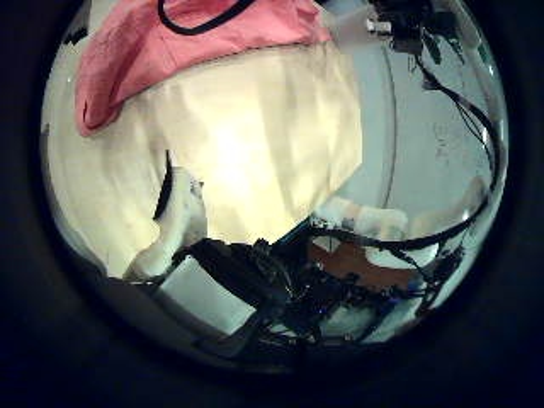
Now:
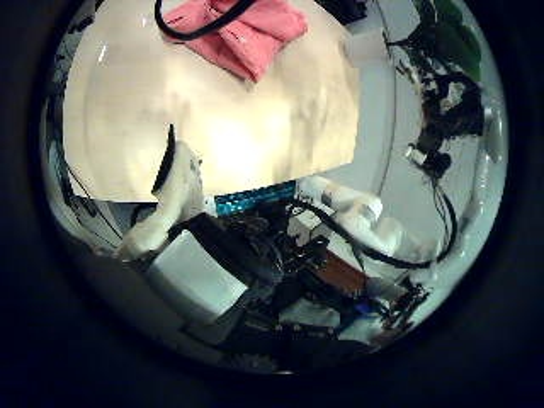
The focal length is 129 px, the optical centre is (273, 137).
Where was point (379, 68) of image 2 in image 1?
[367, 48]
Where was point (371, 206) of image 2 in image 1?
[398, 224]
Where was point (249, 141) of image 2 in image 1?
[244, 209]
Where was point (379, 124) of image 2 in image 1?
[379, 109]
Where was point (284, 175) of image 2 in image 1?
[297, 218]
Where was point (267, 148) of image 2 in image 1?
[270, 204]
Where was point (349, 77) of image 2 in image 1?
[343, 69]
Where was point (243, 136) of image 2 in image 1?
[235, 207]
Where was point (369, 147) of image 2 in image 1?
[372, 134]
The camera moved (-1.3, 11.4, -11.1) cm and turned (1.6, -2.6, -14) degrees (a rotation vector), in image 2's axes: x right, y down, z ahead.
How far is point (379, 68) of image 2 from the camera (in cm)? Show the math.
Same point in image 1: (367, 48)
Lens distortion: too large to triangulate
Depth by eye ≈ 80.3 cm
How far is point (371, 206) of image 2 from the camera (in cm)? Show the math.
Same point in image 1: (398, 224)
Lens distortion: too large to triangulate
Depth by eye ≈ 28.0 cm
